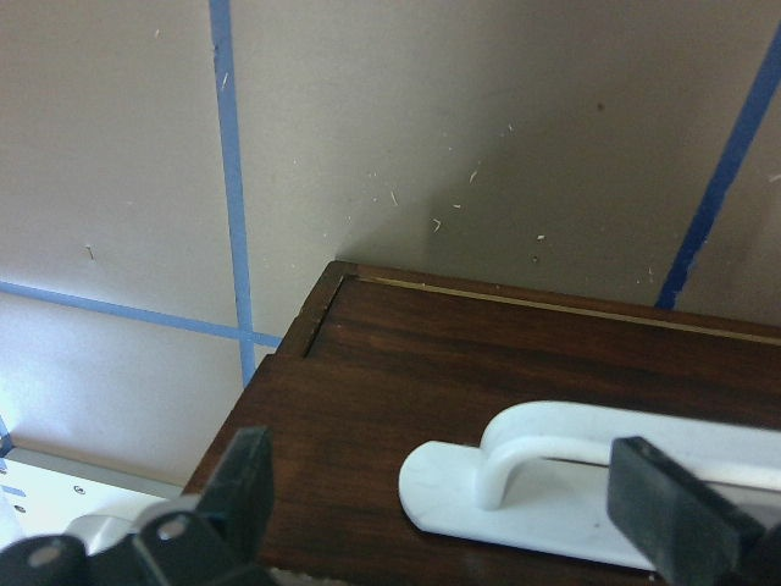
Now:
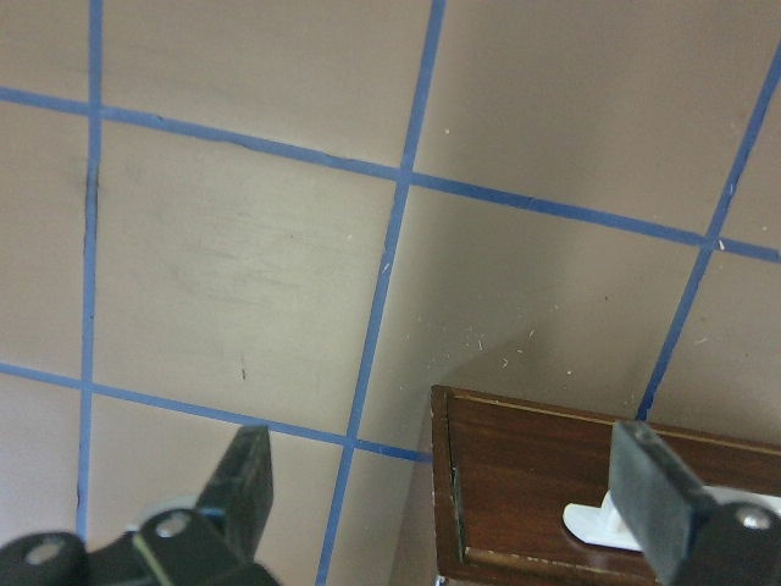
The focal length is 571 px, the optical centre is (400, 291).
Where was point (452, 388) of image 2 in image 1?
[358, 266]
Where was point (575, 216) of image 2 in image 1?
out of view
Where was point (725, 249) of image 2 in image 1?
out of view
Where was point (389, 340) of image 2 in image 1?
[259, 195]
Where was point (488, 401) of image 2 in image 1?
[410, 284]
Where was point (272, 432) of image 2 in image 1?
[149, 325]
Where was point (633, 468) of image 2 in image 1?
on the gripper
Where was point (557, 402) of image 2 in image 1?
[524, 282]
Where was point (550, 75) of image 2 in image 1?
out of view
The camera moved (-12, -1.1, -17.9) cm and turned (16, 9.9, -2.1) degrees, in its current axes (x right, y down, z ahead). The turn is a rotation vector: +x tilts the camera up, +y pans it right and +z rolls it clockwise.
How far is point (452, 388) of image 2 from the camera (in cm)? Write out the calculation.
Match in image 1: (358, 266)
Lens distortion: small
With the camera's turn undone = (358, 266) rotated by (-16, -9.9, 2.1) degrees = (251, 426)
Shift in x = 251 - 452 = -201 px
Pixels from centre = 251 - 400 = -149 px
Depth = (focal length * move right - pixels from centre * move ahead) / shift = (571 * (-12) - (-149) * (-17.9)) / (-201) = (-6852 - 2667.1) / (-201) = -9519.1 / (-201) = 47.4 cm
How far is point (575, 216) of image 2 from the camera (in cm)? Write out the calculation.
Match in image 1: out of view, so can't triangulate
Depth by eye: about 43.6 cm
